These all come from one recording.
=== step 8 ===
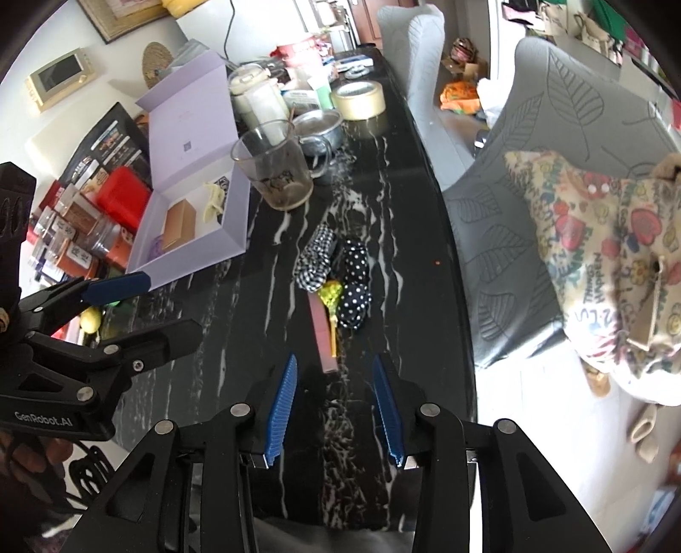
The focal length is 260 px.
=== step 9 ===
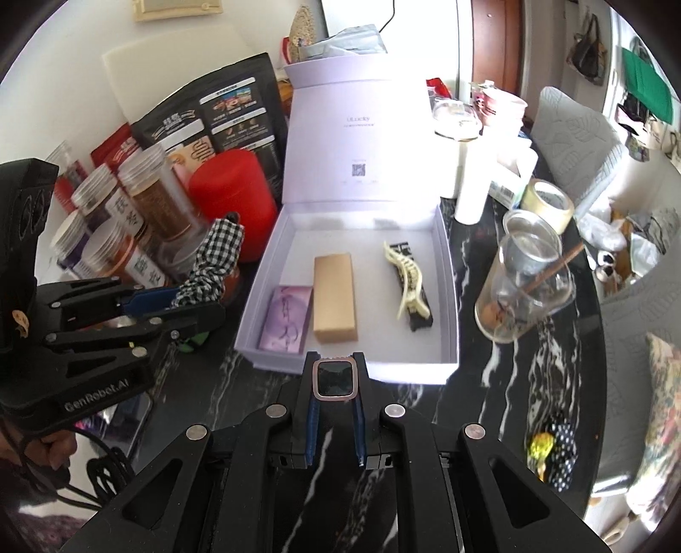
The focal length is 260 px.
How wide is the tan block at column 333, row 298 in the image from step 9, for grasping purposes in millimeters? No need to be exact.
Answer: 46
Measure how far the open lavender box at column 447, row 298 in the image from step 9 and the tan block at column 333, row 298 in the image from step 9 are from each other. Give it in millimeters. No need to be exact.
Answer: 126
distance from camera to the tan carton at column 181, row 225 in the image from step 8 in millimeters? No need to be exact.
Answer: 361
